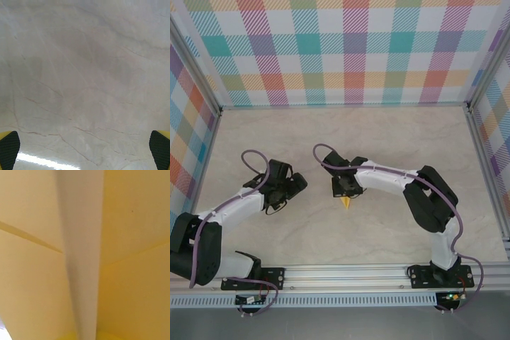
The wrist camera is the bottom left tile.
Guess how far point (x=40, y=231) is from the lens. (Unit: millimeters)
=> 91 mm
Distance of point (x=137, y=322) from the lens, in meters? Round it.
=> 0.09 m
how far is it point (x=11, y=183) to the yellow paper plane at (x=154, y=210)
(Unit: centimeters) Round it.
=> 5 cm
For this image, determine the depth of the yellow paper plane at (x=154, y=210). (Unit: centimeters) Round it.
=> 8 cm
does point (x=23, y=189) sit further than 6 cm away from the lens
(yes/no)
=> Yes
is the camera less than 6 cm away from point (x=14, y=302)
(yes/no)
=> No
